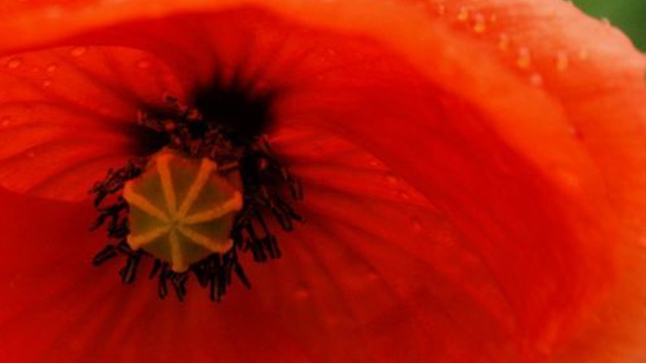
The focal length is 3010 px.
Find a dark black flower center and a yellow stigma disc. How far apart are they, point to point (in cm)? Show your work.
Dark black flower center: pixel (234, 161), depth ≈ 20.8 cm
Yellow stigma disc: pixel (180, 210), depth ≈ 20.3 cm
Difference across the image ≈ 0.5 cm
Depth difference = 20.8 - 20.3 = 0.5 cm
Total distance = √(difference across the image² + depth difference²) = √(0.5² + 0.5²) = 0.7 cm
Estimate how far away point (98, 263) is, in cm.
21.3
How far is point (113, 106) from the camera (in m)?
0.208
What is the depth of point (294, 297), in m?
0.210
